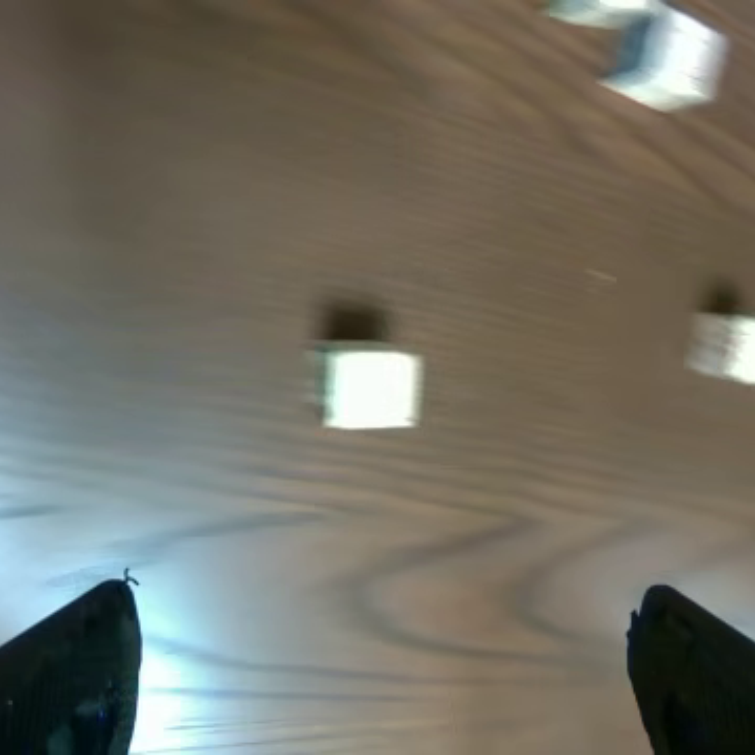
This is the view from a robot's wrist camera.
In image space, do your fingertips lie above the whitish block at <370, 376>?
no
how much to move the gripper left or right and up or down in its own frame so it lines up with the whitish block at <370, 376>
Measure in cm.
left: 0.6, down: 4.1
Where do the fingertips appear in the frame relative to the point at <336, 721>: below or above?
above
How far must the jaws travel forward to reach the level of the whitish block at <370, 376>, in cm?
16.1
